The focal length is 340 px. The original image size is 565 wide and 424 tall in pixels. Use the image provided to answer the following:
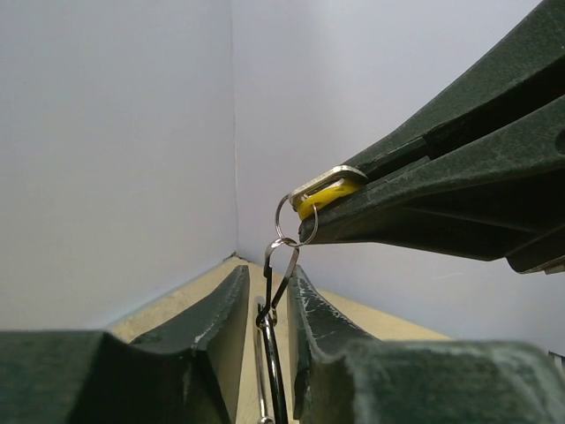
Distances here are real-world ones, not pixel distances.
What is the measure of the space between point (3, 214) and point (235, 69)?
0.557 meters

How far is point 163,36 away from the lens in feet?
2.158

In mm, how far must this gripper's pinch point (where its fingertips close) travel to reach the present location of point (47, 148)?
553

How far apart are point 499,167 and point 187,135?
740 mm

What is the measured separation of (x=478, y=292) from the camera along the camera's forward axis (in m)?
0.635

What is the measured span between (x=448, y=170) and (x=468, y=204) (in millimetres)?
23

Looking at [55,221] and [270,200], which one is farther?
[270,200]

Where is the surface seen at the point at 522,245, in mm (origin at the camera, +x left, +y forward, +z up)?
(-84, 121, -11)

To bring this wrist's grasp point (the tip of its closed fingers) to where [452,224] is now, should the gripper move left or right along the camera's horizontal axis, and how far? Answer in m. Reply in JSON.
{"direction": "right", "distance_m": 0.070}

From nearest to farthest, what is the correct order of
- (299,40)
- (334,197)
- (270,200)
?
(334,197), (299,40), (270,200)

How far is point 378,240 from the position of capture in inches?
4.92

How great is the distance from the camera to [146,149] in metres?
0.681

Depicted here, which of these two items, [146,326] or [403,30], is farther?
[146,326]

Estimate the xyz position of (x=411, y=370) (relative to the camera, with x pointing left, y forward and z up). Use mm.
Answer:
(-11, 31, -14)

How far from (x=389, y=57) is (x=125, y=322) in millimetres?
708

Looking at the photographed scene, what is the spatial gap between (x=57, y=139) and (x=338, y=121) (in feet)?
1.658

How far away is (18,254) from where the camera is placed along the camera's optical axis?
1.759ft

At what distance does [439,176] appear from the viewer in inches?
3.71

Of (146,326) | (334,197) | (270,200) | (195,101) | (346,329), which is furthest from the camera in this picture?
(270,200)

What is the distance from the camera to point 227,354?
0.281 ft

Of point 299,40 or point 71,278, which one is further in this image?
point 299,40

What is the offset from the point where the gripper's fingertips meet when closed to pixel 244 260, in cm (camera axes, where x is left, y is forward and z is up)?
(10.8, 78.2, -9.7)

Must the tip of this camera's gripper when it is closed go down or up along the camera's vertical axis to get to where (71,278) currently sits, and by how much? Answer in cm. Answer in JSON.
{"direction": "down", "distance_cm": 8.9}

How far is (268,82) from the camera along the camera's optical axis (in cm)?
77.7

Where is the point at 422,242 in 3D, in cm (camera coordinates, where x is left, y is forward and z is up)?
(-5.0, 12.7, -1.0)

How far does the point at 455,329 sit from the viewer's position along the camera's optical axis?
0.679 metres
